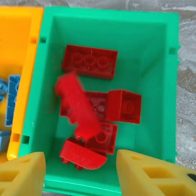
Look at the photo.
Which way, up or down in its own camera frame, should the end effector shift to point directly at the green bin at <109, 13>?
up
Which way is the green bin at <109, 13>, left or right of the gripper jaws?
right
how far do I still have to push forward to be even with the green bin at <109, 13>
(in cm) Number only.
9.1
